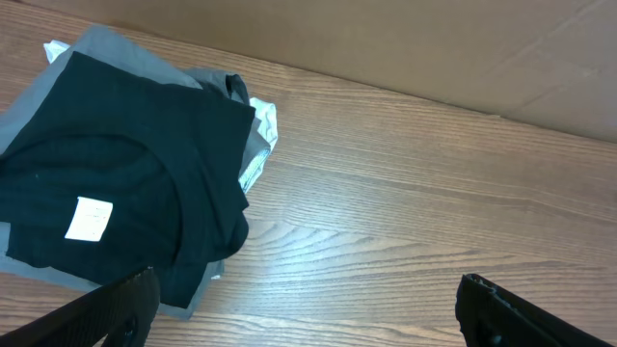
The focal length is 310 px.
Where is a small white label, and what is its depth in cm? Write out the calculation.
Position in the image: (93, 211)
Opposite edges: (82, 239), (96, 199)
Span in pixels = √((96 - 82)² + (239 - 199)²) = 42 px
True span ≈ 3.6 cm
Distance = focal length · true span / span in pixels = 310 · 3.6 / 42 = 26.6 cm
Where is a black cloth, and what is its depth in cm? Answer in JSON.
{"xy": [129, 141], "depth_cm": 29.1}
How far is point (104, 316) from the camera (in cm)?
7.1
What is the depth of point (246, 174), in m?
0.365
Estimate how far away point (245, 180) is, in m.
0.366
